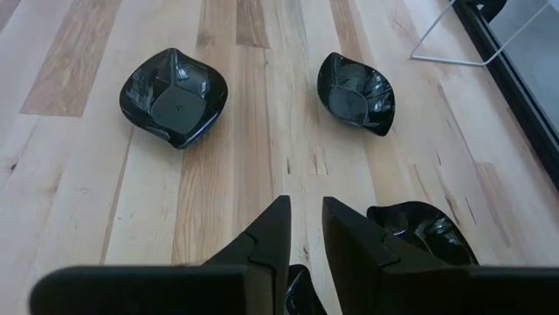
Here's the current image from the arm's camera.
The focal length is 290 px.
the small dark glossy plate at pixel (x=173, y=93) in-plane gripper correction: Left: 108mm, up: 21mm.
the small dark glossy plate at pixel (x=173, y=93) distance from lens: 260mm.
